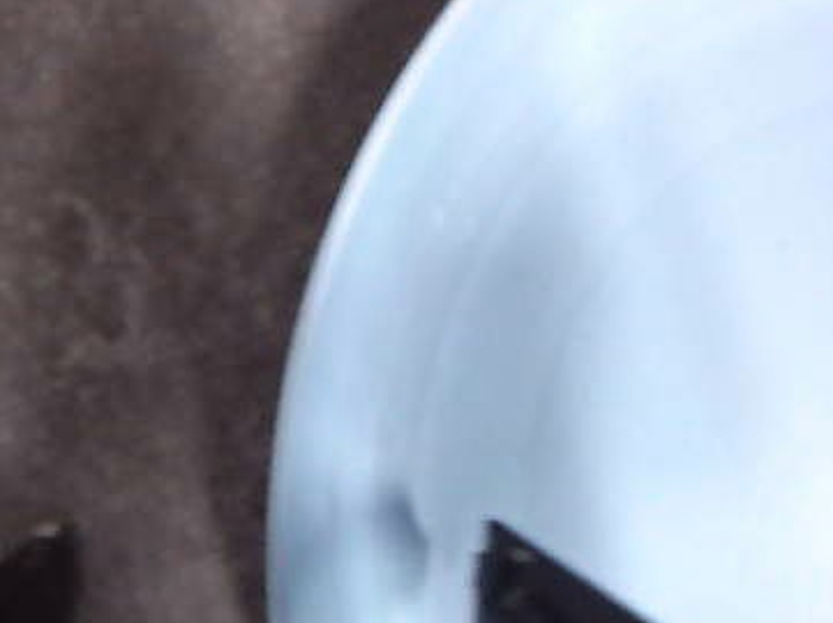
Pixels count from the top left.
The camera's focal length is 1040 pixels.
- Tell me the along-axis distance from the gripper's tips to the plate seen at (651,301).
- 2.6 centimetres
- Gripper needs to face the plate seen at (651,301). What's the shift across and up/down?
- 5.3 centimetres right, 2.6 centimetres up
